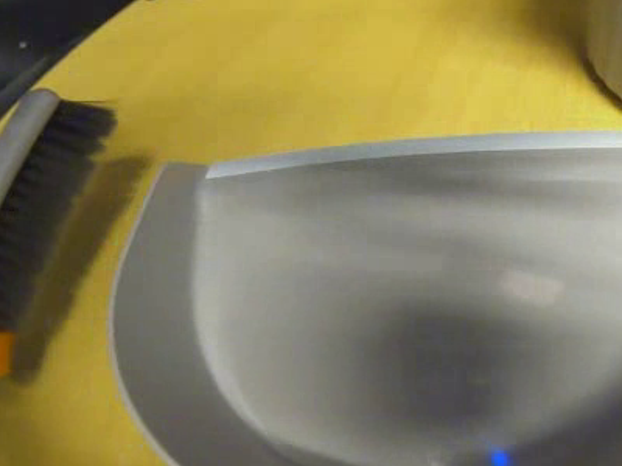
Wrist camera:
Prompt: Where along the depth axis is the point at (x=339, y=258), counting from the camera (centimetres)? Number only.
Response: 18.9

Prompt: Estimate the distance that separates the point at (x=293, y=232) and the point at (x=378, y=168). In centimetres, please. Number only.
Response: 4.4

Prompt: What distance is the point at (x=498, y=120) from the camera at (centimetres)? Number only.
Response: 27.8

Prompt: Between the point at (x=45, y=426) and the point at (x=353, y=323), what's the distance (centimetres)? Number only.
Response: 20.5

Prompt: How do the point at (x=293, y=232) and the point at (x=434, y=333) compare, which is closer to the camera?
Response: point at (x=434, y=333)

